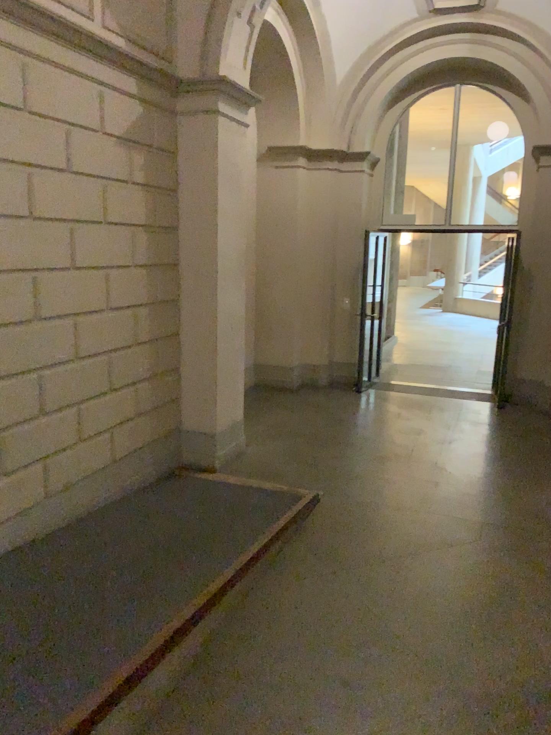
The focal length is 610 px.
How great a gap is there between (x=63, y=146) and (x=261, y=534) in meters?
2.60

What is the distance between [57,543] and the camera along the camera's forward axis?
3.59 metres

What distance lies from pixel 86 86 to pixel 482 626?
3.81 m

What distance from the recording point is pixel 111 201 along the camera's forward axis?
13.3 feet

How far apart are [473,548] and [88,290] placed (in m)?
2.98

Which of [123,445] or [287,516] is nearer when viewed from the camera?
[287,516]

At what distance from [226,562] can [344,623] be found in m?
0.71

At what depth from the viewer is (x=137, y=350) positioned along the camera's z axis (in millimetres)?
4520

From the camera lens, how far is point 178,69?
177 inches

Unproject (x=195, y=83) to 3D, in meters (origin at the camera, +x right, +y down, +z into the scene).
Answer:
(-0.61, -2.10, 4.56)

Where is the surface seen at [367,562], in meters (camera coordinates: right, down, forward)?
(0.56, 1.21, 3.76)

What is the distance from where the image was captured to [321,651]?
293 cm

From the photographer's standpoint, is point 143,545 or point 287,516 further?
point 287,516

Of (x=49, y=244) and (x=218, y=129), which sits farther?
(x=218, y=129)

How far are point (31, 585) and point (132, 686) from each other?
1013 mm

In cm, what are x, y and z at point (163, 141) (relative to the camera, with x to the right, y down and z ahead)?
(-85, -169, 460)

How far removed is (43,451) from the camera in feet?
11.9

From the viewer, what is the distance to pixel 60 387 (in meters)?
3.72

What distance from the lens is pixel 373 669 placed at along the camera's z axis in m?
2.81

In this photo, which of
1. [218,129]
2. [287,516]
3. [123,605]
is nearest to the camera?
[123,605]

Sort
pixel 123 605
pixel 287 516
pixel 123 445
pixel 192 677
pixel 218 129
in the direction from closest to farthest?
pixel 192 677, pixel 123 605, pixel 287 516, pixel 123 445, pixel 218 129

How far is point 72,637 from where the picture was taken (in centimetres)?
262

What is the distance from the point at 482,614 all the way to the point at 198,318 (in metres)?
2.95
